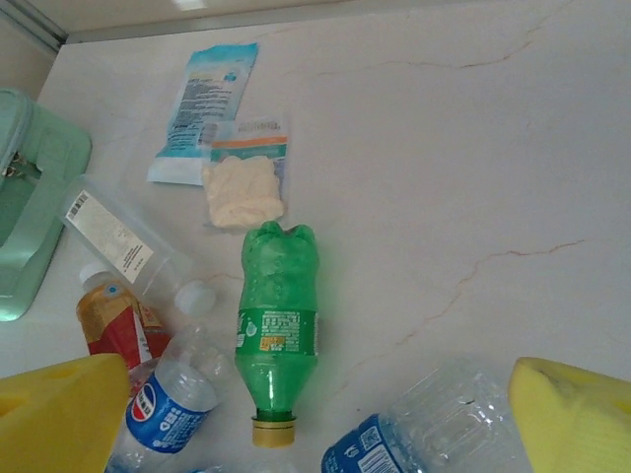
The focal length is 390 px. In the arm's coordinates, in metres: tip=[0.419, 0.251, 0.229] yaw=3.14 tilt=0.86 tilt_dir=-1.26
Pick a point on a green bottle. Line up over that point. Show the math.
Green bottle: at (277, 332)
Going straight down, the gripper lands at: (416, 373)
Offset right in the image: about -0.084 m
Offset up in the image: about 0.027 m
Image right, in the arm's axes = (cos(yaw), sin(yaw)) = (cos(3.14), sin(3.14)) = (-1.000, 0.002)
Image up, in the arm's axes = (-sin(yaw), cos(yaw)) = (-0.002, -1.000)
Move = offset right * image right + offset up * image up = -0.084 * (-1.000, 0.002) + 0.027 * (-0.002, -1.000) = (0.084, -0.027) m
Target = tip + move = (0.419, 0.251) + (0.084, -0.027) = (0.503, 0.224) m
Length of the move = sqrt(0.084^2 + (-0.027)^2) = 0.088 m
Already lined up (within 0.02 m)? 0.088 >= 0.02, so no
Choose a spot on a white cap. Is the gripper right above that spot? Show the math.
White cap: at (195, 298)
Going straight down, the gripper lands at: (416, 373)
Offset right in the image: about -0.168 m
Offset up in the image: about 0.058 m
Image right, in the arm's axes = (cos(yaw), sin(yaw)) = (cos(3.14), sin(3.14)) = (-1.000, 0.002)
Image up, in the arm's axes = (-sin(yaw), cos(yaw)) = (-0.002, -1.000)
Move = offset right * image right + offset up * image up = -0.168 * (-1.000, 0.002) + 0.058 * (-0.002, -1.000) = (0.168, -0.058) m
Target = tip + move = (0.419, 0.251) + (0.168, -0.058) = (0.587, 0.193) m
Length of the move = sqrt(0.168^2 + (-0.058)^2) = 0.178 m
Lined up (within 0.02 m)? 0.178 >= 0.02, so no
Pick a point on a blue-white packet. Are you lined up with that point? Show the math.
Blue-white packet: at (218, 71)
Going straight down, the gripper lands at: (416, 373)
Offset right in the image: about -0.189 m
Offset up in the image: about 0.319 m
Image right, in the arm's axes = (cos(yaw), sin(yaw)) = (cos(3.14), sin(3.14)) = (-1.000, 0.002)
Image up, in the arm's axes = (-sin(yaw), cos(yaw)) = (-0.002, -1.000)
Move = offset right * image right + offset up * image up = -0.189 * (-1.000, 0.002) + 0.319 * (-0.002, -1.000) = (0.188, -0.319) m
Target = tip + move = (0.419, 0.251) + (0.188, -0.319) = (0.607, -0.068) m
Length of the move = sqrt(0.188^2 + (-0.319)^2) = 0.370 m
Lined up (within 0.02 m)? 0.370 >= 0.02, so no
